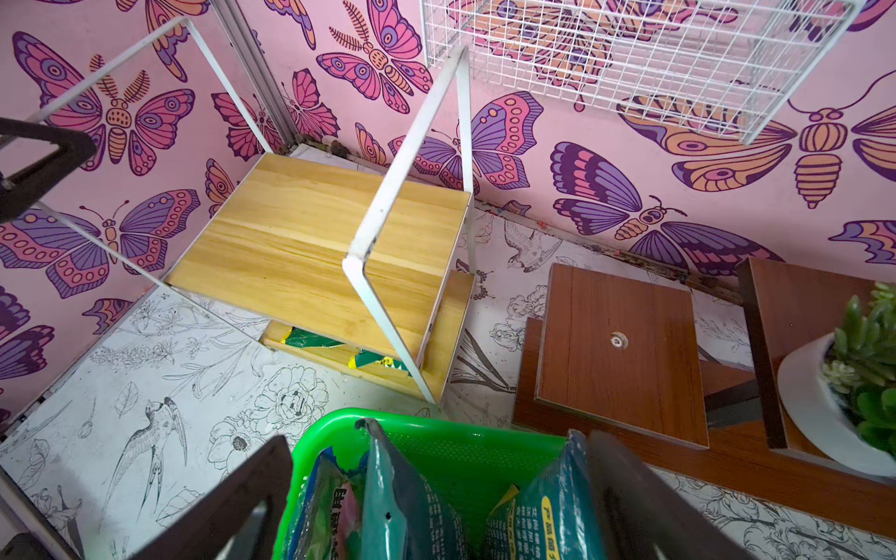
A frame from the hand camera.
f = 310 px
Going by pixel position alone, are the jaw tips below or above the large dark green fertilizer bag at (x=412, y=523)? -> above
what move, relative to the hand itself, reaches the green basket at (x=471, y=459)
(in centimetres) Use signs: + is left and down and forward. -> (-3.5, 26.5, 18.3)
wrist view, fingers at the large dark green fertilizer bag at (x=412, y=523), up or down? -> down
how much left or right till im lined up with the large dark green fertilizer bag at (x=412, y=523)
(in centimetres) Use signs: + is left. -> 1.4
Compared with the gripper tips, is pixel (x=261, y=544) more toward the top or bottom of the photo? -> bottom
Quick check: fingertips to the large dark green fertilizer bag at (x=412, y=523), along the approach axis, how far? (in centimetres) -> 2.3
